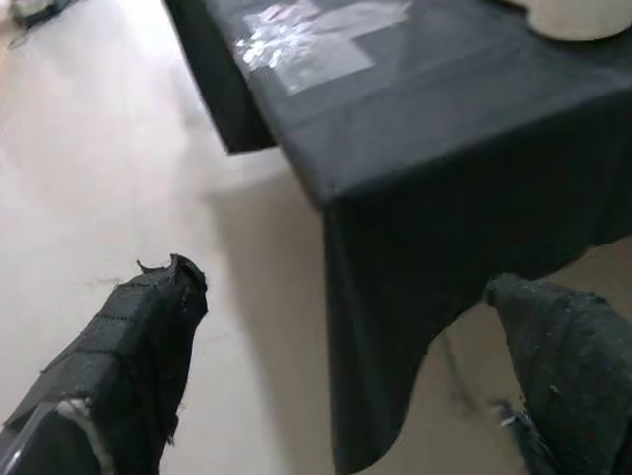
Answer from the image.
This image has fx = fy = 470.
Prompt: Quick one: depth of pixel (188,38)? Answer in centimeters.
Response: That's 97.0 centimeters.

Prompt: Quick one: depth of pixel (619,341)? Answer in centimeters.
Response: That's 6.9 centimeters.

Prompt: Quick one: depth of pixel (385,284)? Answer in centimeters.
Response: That's 23.8 centimeters.

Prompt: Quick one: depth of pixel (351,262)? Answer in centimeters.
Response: That's 22.1 centimeters.

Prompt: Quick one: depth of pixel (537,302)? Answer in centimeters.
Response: That's 8.7 centimeters.

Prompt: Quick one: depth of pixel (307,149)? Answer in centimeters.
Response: That's 24.1 centimeters.

